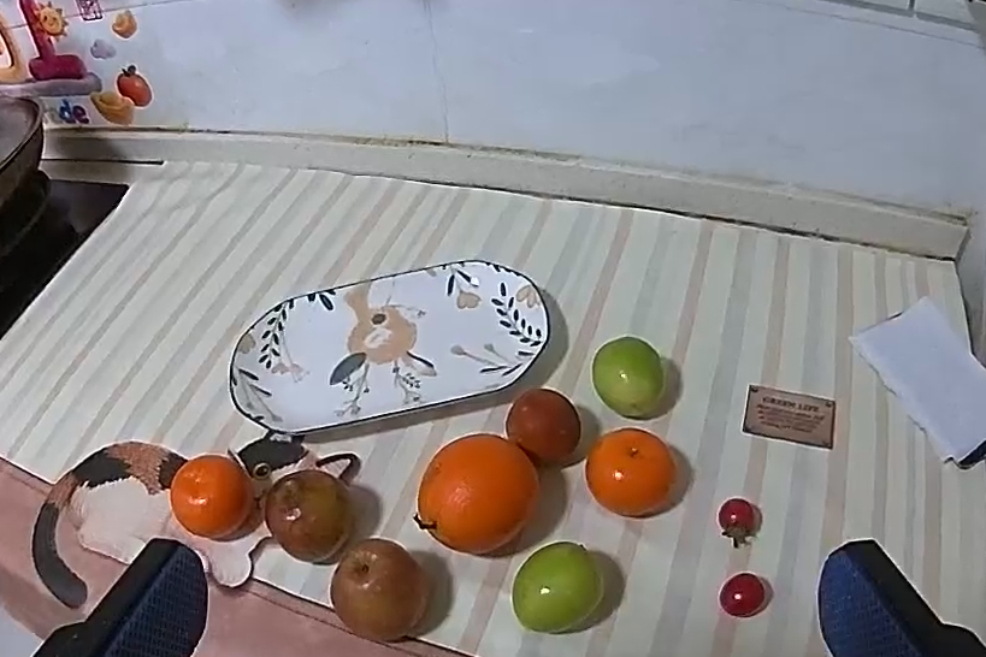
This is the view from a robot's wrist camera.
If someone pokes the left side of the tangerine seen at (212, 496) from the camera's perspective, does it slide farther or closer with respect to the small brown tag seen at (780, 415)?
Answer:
Closer.
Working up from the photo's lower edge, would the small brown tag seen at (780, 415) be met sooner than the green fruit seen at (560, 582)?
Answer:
No.
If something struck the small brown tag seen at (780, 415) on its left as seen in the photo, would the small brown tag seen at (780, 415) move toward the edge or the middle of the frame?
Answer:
The edge.
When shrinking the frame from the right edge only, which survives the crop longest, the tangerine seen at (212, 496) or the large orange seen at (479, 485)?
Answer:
The tangerine.
